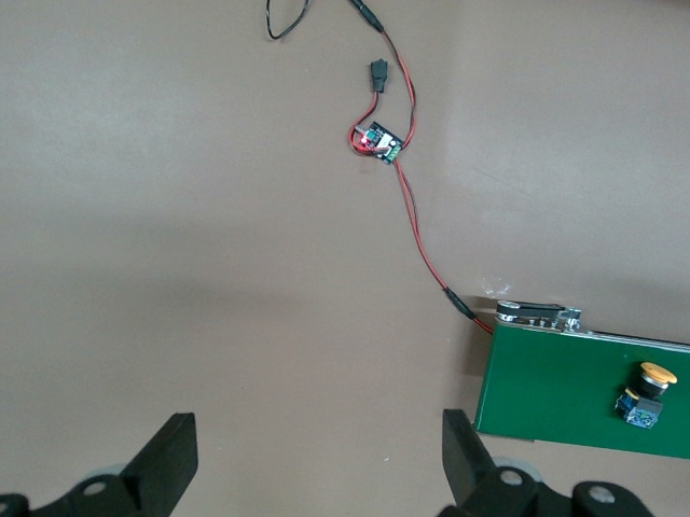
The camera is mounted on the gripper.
Is the small circuit board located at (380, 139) right of the gripper or left of it? Right.
How far ahead, along the approach direction, is the small circuit board from the gripper fingers? About 39.2 centimeters.
In the robot's wrist image, does the tool tip move up or down to aim at the small circuit board? Up.
